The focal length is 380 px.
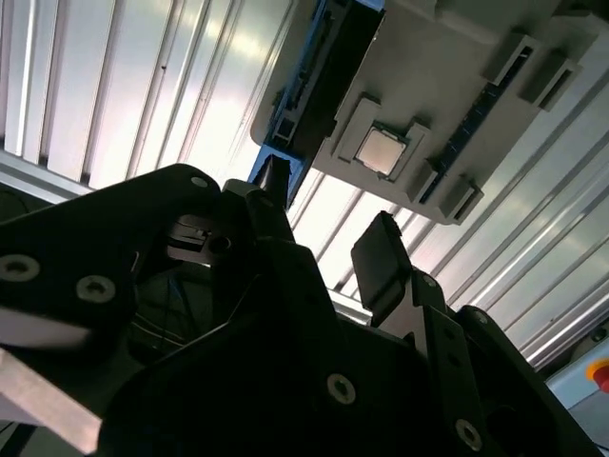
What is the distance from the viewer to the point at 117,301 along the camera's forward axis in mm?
63

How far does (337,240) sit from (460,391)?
0.310 m

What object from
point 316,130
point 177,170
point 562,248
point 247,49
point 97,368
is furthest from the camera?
point 562,248

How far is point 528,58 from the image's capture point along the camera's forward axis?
0.272m

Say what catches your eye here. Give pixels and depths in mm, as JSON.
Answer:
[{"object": "disk", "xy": [286, 106], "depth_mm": 164}]

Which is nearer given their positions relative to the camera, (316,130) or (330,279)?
(316,130)

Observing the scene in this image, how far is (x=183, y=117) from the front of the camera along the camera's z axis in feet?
1.075

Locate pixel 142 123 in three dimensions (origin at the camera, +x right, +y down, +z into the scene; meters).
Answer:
(-0.142, -0.091, 0.332)

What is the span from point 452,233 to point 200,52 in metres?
0.283

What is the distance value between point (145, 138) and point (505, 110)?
0.308m

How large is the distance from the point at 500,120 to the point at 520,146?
37 mm

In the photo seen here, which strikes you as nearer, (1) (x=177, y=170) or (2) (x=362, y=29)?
(1) (x=177, y=170)

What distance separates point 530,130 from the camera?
0.317 meters

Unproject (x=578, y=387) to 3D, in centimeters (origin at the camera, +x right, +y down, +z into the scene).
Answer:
(31.2, 18.3, 42.3)

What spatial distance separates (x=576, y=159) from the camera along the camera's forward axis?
0.328m

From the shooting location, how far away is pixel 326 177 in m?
0.349

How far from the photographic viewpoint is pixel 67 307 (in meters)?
0.058

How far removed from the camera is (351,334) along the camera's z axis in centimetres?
8.7
